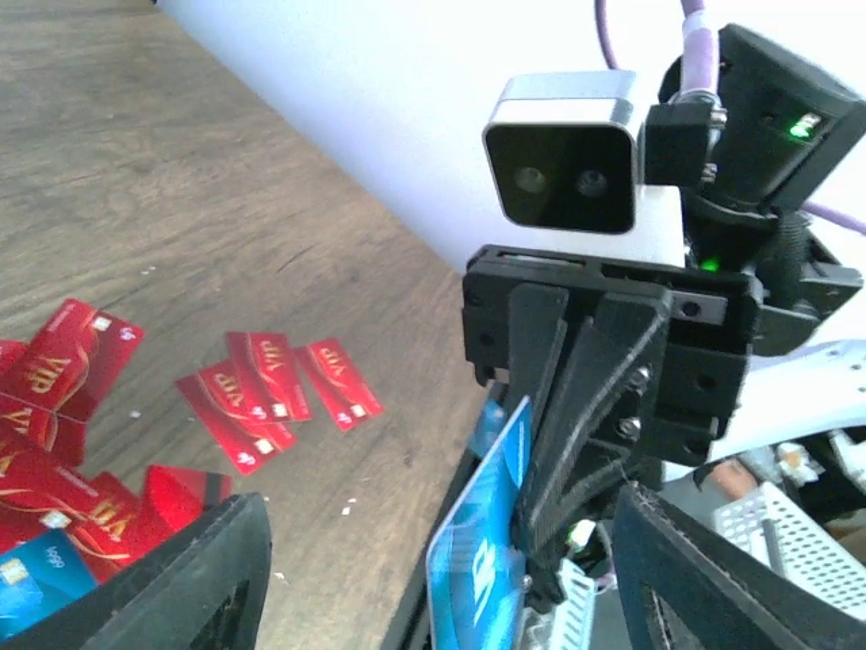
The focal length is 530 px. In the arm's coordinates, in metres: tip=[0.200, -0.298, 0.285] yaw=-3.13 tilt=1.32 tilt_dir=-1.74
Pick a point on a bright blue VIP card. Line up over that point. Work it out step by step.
Bright blue VIP card: pixel (476, 572)
Going straight down, the gripper lands at: (429, 531)
Offset right in the image ≈ 0.022 m
Offset up in the image ≈ 0.003 m
Image right, in the arm's axes = (cos(yaw), sin(yaw)) = (cos(-3.13), sin(-3.13)) = (-1.000, -0.012)
Image up, in the arm's axes = (-sin(yaw), cos(yaw)) = (0.012, -1.000)
Move = offset right * image right + offset up * image up = 0.022 * (-1.000, -0.012) + 0.003 * (0.012, -1.000) = (-0.022, -0.003) m
Target = tip + move = (0.200, -0.298) + (-0.022, -0.003) = (0.178, -0.301) m
Distance to move = sqrt((-0.022)^2 + (-0.003)^2) = 0.022 m
Already lined up (within 0.02 m)? 0.022 >= 0.02, so no
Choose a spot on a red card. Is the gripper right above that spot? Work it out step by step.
Red card: pixel (263, 358)
Going straight down, the gripper lands at: (429, 531)
Offset right in the image ≈ 0.010 m (as if seen from straight overhead; perspective puts the point's pixel left of the landing spot)
Offset up in the image ≈ 0.263 m
Image right, in the arm's axes = (cos(yaw), sin(yaw)) = (cos(-3.13), sin(-3.13)) = (-1.000, -0.012)
Image up, in the arm's axes = (-sin(yaw), cos(yaw)) = (0.012, -1.000)
Move = offset right * image right + offset up * image up = 0.010 * (-1.000, -0.012) + 0.263 * (0.012, -1.000) = (-0.007, -0.263) m
Target = tip + move = (0.200, -0.298) + (-0.007, -0.263) = (0.193, -0.561) m
Distance to move = sqrt((-0.007)^2 + (-0.263)^2) = 0.263 m
Lined up (within 0.02 m)? 0.263 >= 0.02, so no
